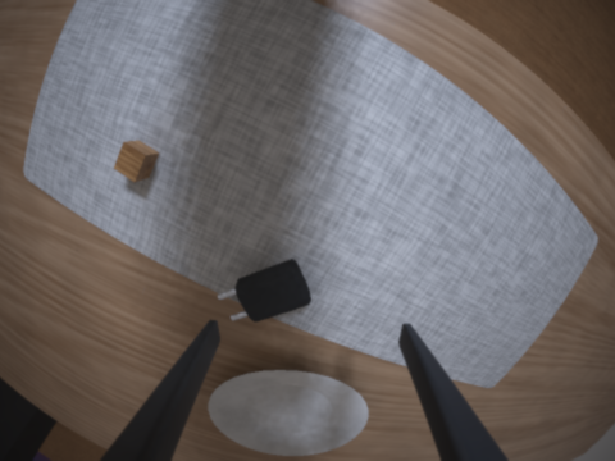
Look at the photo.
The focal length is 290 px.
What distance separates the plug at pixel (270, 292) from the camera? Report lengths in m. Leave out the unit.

0.175

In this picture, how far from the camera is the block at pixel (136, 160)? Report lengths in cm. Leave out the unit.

15.1

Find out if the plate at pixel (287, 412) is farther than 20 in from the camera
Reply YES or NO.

NO.

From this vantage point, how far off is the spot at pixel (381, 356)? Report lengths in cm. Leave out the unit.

22.3

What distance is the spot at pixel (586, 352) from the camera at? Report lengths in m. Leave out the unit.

0.255

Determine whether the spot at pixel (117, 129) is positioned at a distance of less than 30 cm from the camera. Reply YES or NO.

YES.

